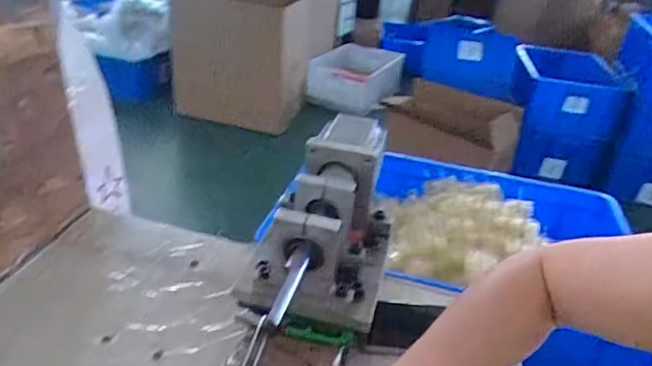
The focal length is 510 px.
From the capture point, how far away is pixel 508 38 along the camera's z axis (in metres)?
2.158

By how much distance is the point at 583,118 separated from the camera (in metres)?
1.957

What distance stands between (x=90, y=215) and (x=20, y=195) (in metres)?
0.098

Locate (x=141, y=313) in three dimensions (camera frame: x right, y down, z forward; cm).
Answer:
(-21.2, 15.0, 58.9)

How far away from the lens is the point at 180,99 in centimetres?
254.8

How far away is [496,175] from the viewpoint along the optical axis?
983 millimetres

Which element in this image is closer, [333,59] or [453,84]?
[453,84]

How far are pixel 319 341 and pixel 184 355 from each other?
15.0 centimetres

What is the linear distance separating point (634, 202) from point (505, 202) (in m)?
1.444

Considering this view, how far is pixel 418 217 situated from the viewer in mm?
867

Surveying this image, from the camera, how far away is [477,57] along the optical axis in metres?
2.068

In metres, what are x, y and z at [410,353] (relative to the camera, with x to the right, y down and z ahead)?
(0.062, 0.125, 0.377)

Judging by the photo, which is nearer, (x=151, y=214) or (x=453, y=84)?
(x=453, y=84)

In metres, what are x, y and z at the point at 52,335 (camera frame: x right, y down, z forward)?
(-0.291, 0.162, 0.543)

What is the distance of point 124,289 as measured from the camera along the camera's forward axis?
0.611 metres

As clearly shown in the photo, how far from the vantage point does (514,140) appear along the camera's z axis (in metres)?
2.046

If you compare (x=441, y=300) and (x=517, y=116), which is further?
(x=517, y=116)

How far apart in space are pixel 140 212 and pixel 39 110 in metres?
2.083

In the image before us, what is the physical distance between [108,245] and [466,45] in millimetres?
1697

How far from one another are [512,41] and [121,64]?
1.889 m

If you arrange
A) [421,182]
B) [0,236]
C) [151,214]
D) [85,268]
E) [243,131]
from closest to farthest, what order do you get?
[0,236]
[85,268]
[421,182]
[243,131]
[151,214]

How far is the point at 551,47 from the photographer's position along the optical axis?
7.667ft

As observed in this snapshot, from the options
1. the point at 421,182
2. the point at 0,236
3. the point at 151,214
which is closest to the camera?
the point at 0,236
